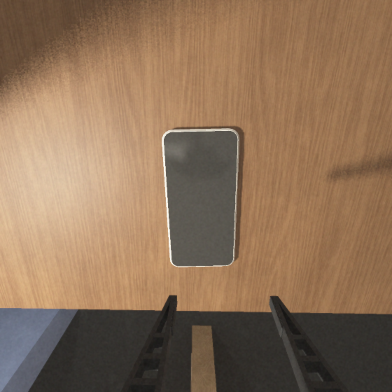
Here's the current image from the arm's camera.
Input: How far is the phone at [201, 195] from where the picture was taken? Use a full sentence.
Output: The distance between the lens and the phone at [201, 195] is 23.0 cm.
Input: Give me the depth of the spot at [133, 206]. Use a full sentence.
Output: The distance from the camera to the spot at [133, 206] is 24.2 cm.
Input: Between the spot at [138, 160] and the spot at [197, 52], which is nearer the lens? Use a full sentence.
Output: For the spot at [197, 52] versus the spot at [138, 160], closer to the camera is the spot at [197, 52].
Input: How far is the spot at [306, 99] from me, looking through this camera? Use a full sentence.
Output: The distance from the camera to the spot at [306, 99] is 20.8 cm.
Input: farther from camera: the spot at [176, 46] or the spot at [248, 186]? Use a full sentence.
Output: Ranking the spot at [176, 46] and the spot at [248, 186] by depth, the farther comes out as the spot at [248, 186].
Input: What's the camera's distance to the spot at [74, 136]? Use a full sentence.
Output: From the lens, the spot at [74, 136] is about 21.8 cm away.
